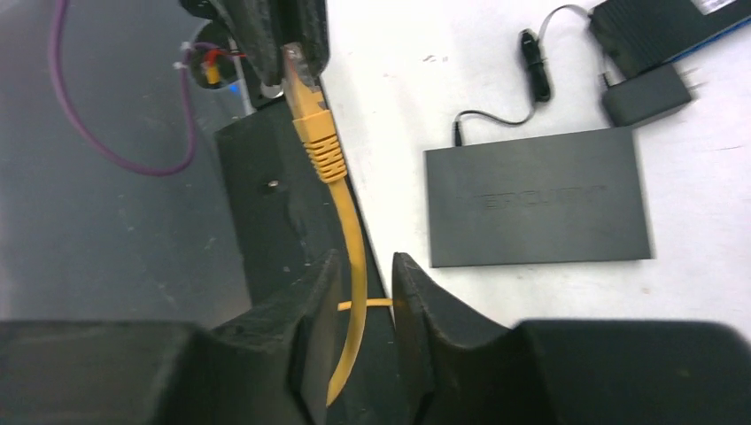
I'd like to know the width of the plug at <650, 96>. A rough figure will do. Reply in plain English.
About 36 mm across.
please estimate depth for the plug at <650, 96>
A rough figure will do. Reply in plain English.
About 283 mm from the camera.
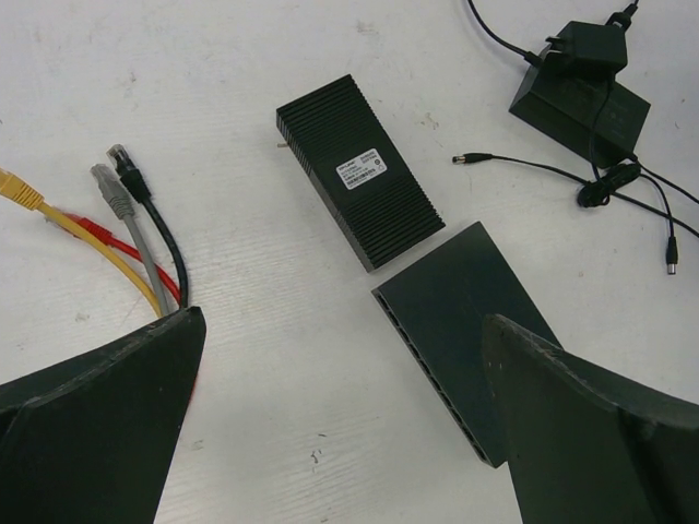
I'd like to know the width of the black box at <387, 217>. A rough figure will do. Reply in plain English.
About 70 mm across.
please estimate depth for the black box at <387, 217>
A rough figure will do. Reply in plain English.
About 354 mm from the camera.
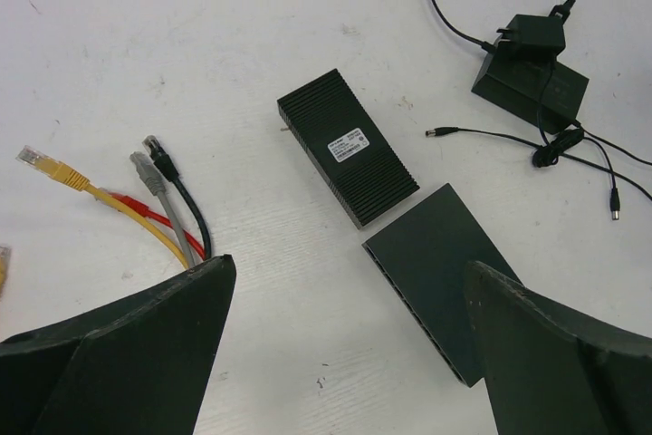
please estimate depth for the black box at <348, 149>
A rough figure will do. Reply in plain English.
About 362 mm from the camera.
